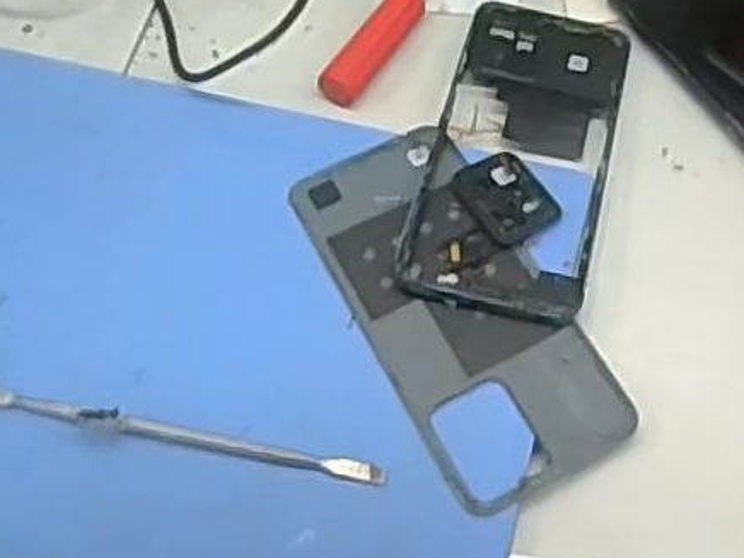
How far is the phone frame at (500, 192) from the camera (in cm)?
48.1
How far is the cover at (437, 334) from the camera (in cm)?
43.8
